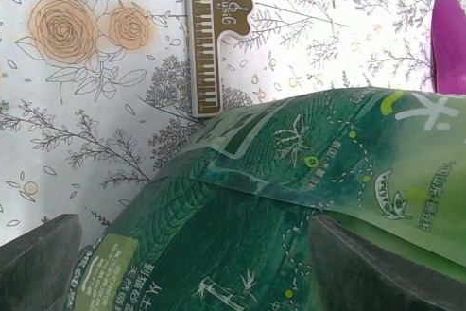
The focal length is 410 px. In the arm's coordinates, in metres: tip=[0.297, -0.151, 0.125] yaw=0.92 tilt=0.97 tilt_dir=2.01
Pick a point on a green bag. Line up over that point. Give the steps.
Green bag: pixel (453, 176)
Spot straight below the gripper: (87, 193)
Offset right in the picture ≈ 0.067 m
Offset up in the picture ≈ 0.019 m
Picture right, in the arm's axes = (cos(yaw), sin(yaw)) = (cos(0.92), sin(0.92)) = (0.606, 0.796)
Picture up, in the arm's axes = (-sin(yaw), cos(yaw)) = (-0.796, 0.606)
Move = offset right × picture right + offset up × picture up = 0.067 × (0.606, 0.796) + 0.019 × (-0.796, 0.606) = (0.025, 0.065) m
New position = tip + move = (0.297, -0.151) + (0.025, 0.065) = (0.322, -0.086) m
Length of the move = √(0.025² + 0.065²) = 0.070 m
Lined up before the move (within 0.02 m)? 0.070 ≥ 0.02, so no
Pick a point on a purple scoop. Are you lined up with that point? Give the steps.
Purple scoop: pixel (461, 56)
Spot straight below the gripper: (87, 193)
Offset right in the picture ≈ 0.401 m
Offset up in the picture ≈ 0.132 m
Picture right, in the arm's axes = (cos(yaw), sin(yaw)) = (cos(0.92), sin(0.92)) = (0.606, 0.796)
Picture up, in the arm's axes = (-sin(yaw), cos(yaw)) = (-0.796, 0.606)
Move = offset right × picture right + offset up × picture up = 0.401 × (0.606, 0.796) + 0.132 × (-0.796, 0.606) = (0.138, 0.399) m
New position = tip + move = (0.297, -0.151) + (0.138, 0.399) = (0.435, 0.248) m
Length of the move = √(0.138² + 0.399²) = 0.422 m
Lined up (within 0.02 m)? 0.422 ≥ 0.02, so no
